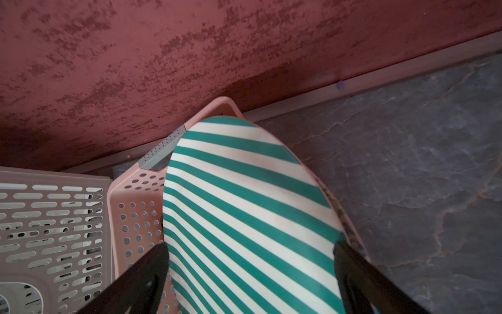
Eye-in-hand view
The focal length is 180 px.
Along the gripper's forward direction, how far do the fingertips have left to the round green-striped plate at pixel (245, 190)? (Unit: mm) A rough figure will do. Leave out the unit.
=> 58
